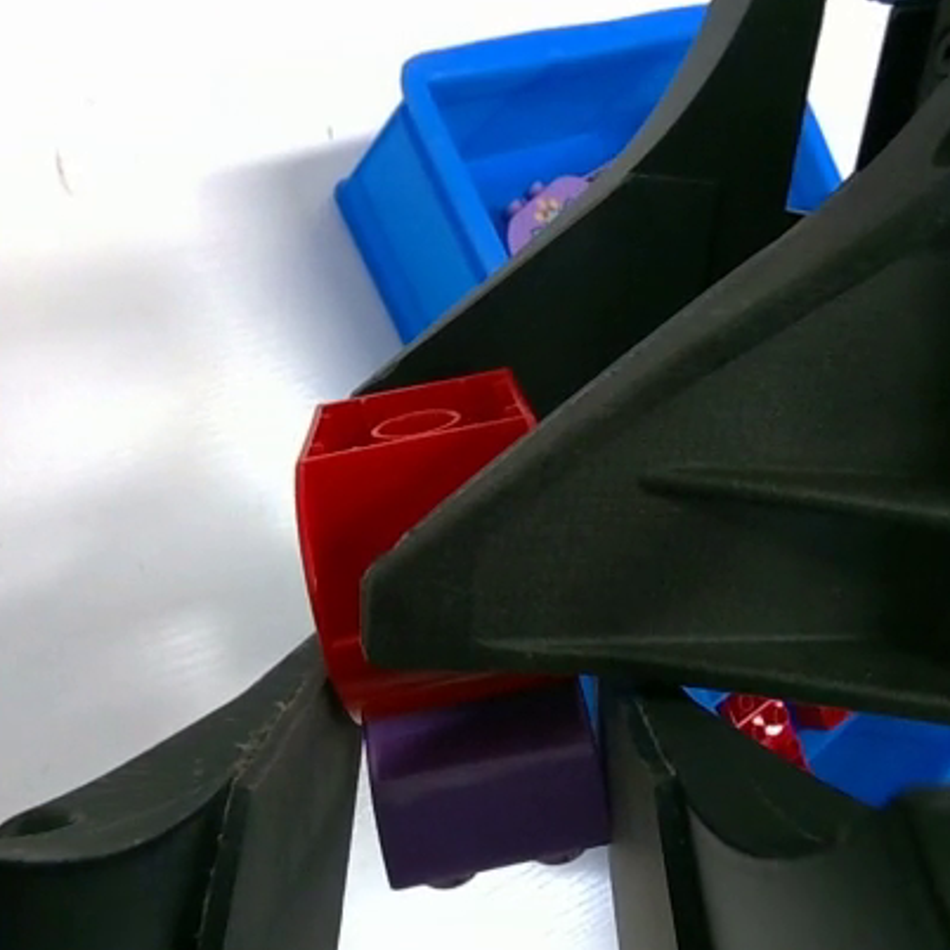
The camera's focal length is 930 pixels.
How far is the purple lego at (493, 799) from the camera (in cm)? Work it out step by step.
True size ≈ 2.2 cm
Edge pixels: (473, 702), (508, 866)
Size in pixels = √((508 - 473)² + (866 - 702)²) = 168 px
Distance = focal length × true size / size in pixels = 930 × 2.2 / 168 = 12.2 cm
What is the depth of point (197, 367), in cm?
33.8
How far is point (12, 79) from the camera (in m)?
0.32
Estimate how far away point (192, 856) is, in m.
0.07
